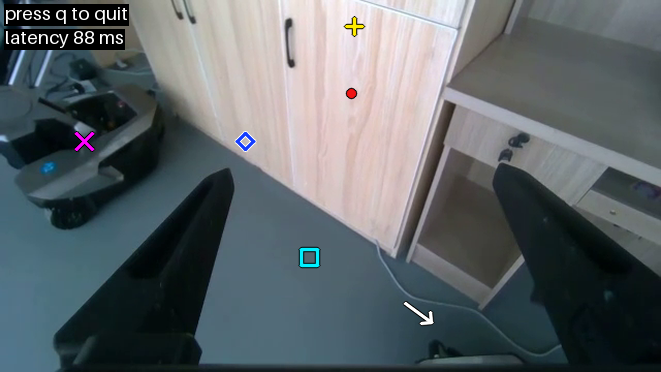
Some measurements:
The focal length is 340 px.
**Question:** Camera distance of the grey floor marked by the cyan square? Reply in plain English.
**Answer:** Seen from the camera, the grey floor marked by the cyan square lies at a depth of 1050 millimeters.

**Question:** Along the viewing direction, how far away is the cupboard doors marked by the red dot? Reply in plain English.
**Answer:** The z-distance from the camera to the cupboard doors marked by the red dot is 761 millimeters.

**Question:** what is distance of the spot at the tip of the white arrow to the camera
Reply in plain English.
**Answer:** The spot at the tip of the white arrow lies at roughly 944 millimeters from the camera.

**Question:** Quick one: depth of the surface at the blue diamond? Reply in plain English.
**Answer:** Seen from the camera, the surface at the blue diamond lies at a depth of 1164 millimeters.

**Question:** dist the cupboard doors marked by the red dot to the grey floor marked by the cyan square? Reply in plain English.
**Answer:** The 3D distance between the cupboard doors marked by the red dot and the grey floor marked by the cyan square comes to 523 millimeters.

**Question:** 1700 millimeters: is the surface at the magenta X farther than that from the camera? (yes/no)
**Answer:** no

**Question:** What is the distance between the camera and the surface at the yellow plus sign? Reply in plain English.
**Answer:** Relative to the camera, the surface at the yellow plus sign sits at a depth of 661 millimeters.

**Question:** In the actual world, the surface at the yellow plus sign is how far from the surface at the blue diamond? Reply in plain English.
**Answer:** The straight-line distance between the surface at the yellow plus sign and the surface at the blue diamond is 623 millimeters.

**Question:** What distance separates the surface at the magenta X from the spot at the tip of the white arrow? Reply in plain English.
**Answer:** The vector from the surface at the magenta X to the spot at the tip of the white arrow has a length of 1219 millimeters.

